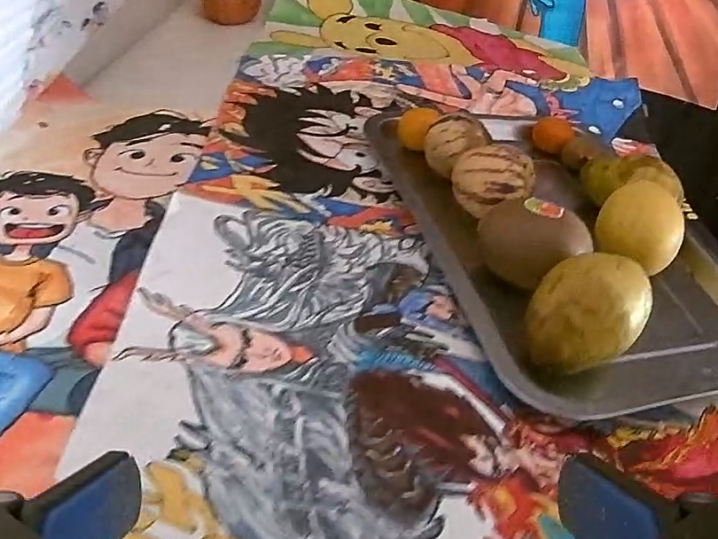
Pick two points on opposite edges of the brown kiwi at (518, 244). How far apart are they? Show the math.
True size: about 5.4 cm
Opposite edges: (486, 265), (571, 211)
Size in the image = sqrt((571 - 486)^2 + (265 - 211)^2) = 101 px
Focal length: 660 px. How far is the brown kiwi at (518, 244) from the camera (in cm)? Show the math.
Distance from the camera = focal length * true size / size in the image = 660 * 5.4 / 101 = 35.3 cm
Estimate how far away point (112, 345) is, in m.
0.27
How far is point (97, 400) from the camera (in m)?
0.24
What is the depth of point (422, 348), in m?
0.29
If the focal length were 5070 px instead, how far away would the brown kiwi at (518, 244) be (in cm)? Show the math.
Distance from the camera = focal length * true size / size in the image = 5070 * 5.4 / 101 = 271.1 cm
